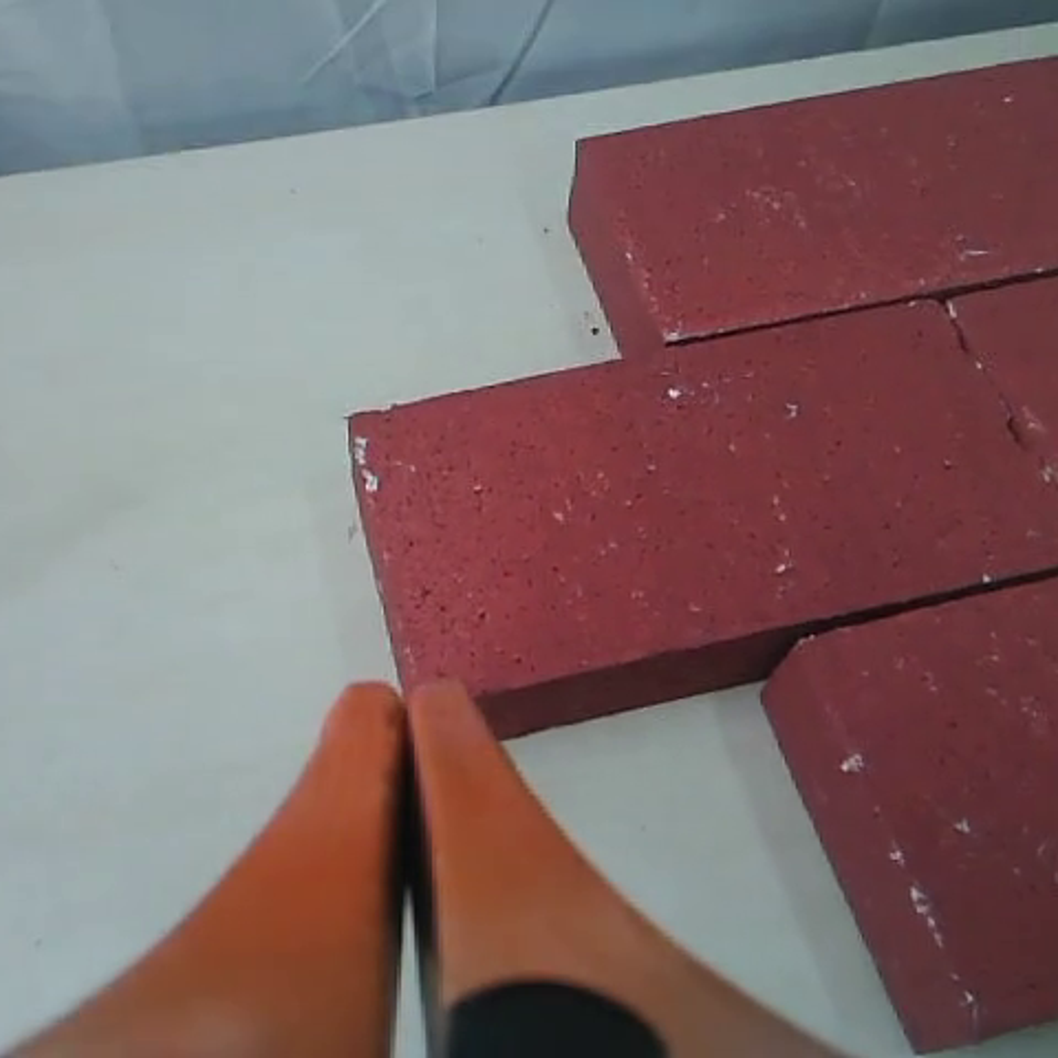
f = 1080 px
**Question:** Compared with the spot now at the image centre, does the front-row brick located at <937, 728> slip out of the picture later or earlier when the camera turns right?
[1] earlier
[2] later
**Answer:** 2

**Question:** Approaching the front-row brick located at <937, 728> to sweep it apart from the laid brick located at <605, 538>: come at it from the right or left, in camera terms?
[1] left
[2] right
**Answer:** 1

